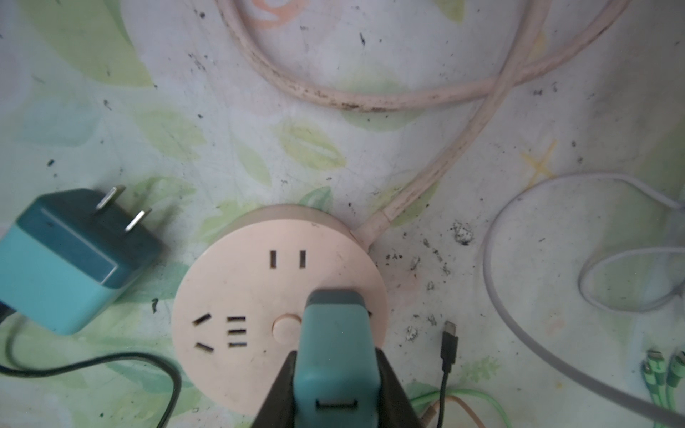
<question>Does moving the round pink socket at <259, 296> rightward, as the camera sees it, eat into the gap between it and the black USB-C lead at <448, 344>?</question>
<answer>yes</answer>
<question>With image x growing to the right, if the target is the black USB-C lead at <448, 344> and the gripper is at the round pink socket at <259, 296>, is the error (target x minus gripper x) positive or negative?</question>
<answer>positive</answer>
